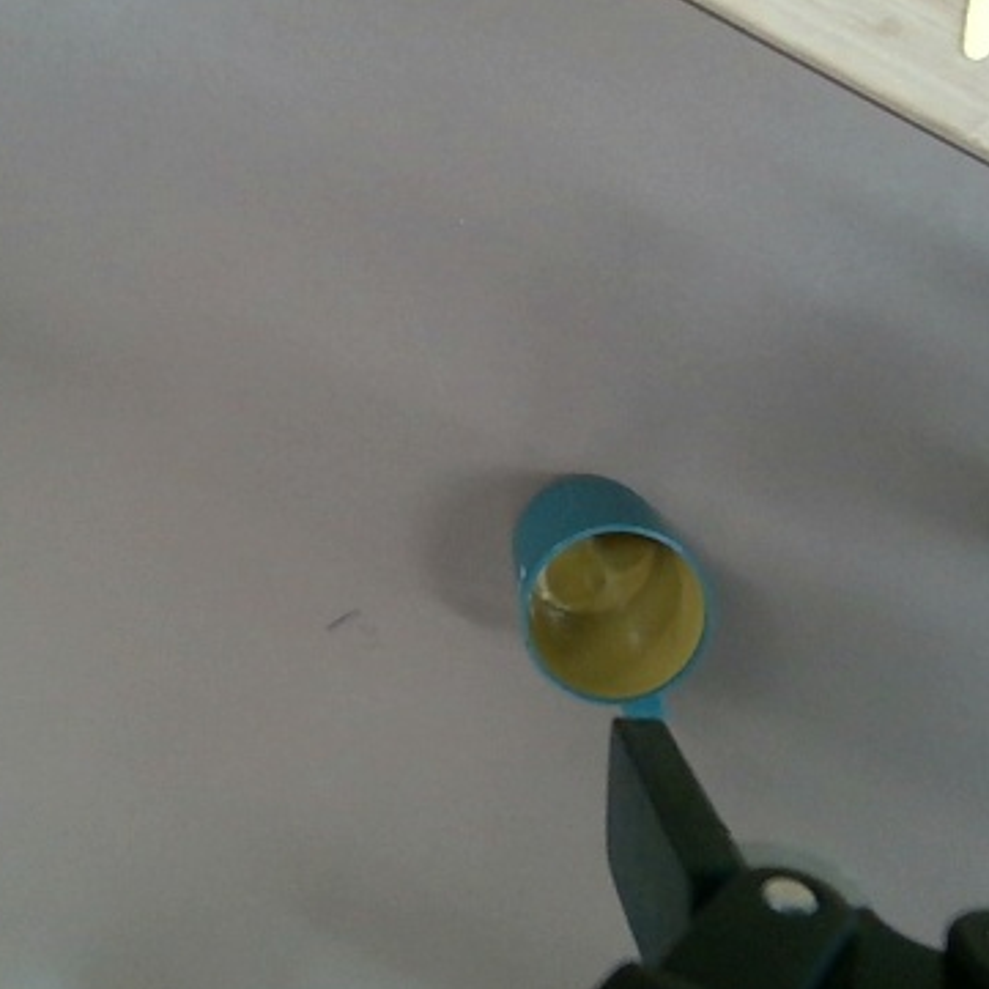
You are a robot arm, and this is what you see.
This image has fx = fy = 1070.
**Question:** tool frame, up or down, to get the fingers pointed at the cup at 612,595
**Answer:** Down.

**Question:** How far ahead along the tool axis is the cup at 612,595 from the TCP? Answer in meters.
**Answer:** 0.355 meters.

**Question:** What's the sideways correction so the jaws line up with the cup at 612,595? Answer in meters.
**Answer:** 0.133 meters right.

